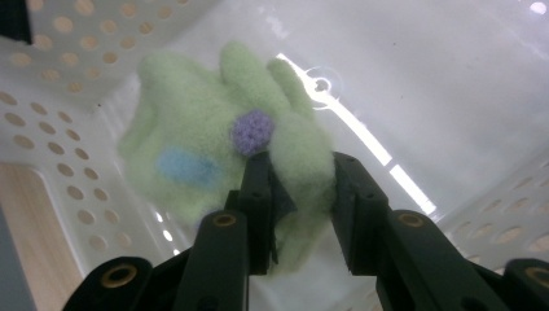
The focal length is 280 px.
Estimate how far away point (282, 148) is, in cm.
8.7
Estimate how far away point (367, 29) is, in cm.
16.8
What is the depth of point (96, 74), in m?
0.18
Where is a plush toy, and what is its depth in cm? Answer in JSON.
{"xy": [214, 117], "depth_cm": 8.9}
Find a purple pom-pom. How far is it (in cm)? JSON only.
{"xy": [254, 125], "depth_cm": 8.9}
